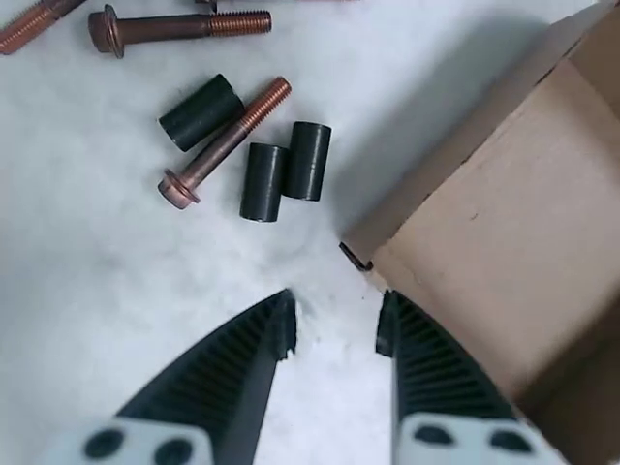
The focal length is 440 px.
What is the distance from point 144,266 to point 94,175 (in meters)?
0.04

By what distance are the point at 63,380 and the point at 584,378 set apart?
25.8 cm

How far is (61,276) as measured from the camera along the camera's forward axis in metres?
0.20

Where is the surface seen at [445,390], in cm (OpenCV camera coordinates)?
(2.5, 3.2, 8.9)

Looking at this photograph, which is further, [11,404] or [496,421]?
[11,404]

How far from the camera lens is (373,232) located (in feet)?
0.60

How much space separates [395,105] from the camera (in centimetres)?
19.9

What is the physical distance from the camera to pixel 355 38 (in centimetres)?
19.3

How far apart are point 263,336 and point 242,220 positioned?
9.8 centimetres

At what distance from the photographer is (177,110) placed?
17.6cm

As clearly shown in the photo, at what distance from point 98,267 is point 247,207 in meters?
0.07

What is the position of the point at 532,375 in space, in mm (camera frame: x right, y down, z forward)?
(110, 74, 227)

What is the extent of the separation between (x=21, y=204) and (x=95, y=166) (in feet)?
0.12

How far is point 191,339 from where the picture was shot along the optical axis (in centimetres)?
20.8

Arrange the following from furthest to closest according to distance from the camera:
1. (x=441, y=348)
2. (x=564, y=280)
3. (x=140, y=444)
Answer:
(x=564, y=280)
(x=441, y=348)
(x=140, y=444)

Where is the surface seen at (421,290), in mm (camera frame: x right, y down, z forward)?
(50, 28, 212)

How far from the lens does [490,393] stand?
8.8 cm

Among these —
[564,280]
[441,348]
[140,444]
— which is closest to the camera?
[140,444]

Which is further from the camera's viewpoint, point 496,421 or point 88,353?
point 88,353

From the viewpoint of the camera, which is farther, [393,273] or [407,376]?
[393,273]

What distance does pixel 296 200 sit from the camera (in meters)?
0.20

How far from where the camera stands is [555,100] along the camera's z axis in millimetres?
203

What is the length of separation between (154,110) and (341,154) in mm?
84
